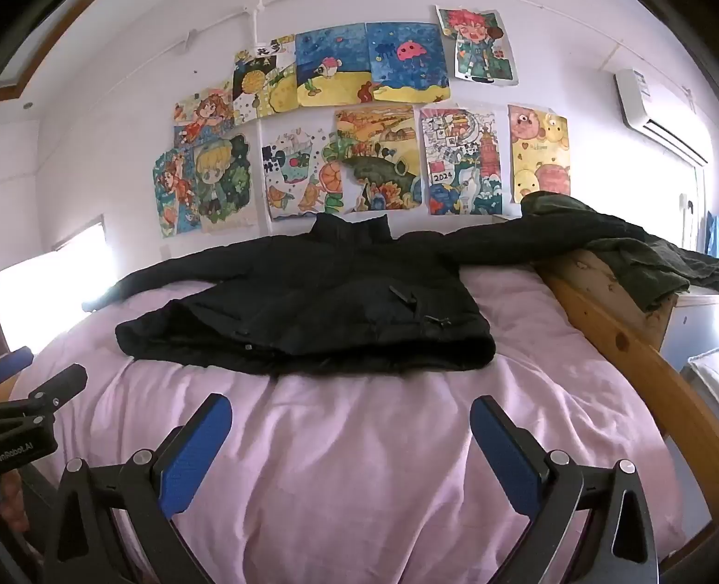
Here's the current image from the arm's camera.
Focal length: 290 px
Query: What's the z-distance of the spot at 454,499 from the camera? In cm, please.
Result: Close to 16.4 centimetres.
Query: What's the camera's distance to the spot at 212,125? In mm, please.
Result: Its depth is about 877 millimetres.
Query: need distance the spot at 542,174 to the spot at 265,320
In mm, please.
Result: About 1021 millimetres apart.
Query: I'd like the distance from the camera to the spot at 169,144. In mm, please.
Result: Maybe 921 millimetres.
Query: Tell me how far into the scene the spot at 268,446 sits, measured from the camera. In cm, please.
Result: The spot at 268,446 sits about 22.5 centimetres away.
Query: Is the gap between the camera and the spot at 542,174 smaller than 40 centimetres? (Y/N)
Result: N
